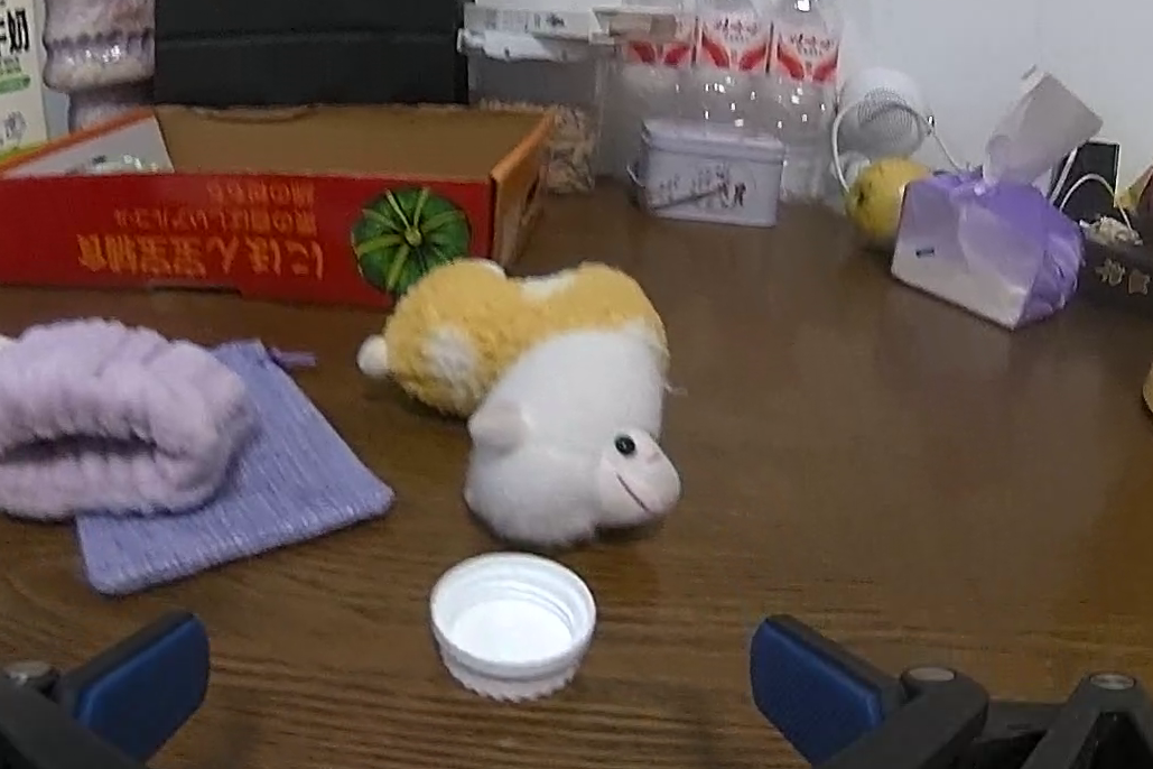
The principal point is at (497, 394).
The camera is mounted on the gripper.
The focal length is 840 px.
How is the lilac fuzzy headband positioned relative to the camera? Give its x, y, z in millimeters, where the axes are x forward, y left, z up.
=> (251, 125, -5)
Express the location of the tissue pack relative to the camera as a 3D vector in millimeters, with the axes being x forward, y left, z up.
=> (443, -310, 109)
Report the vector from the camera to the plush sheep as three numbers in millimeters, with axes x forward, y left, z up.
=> (247, -18, 7)
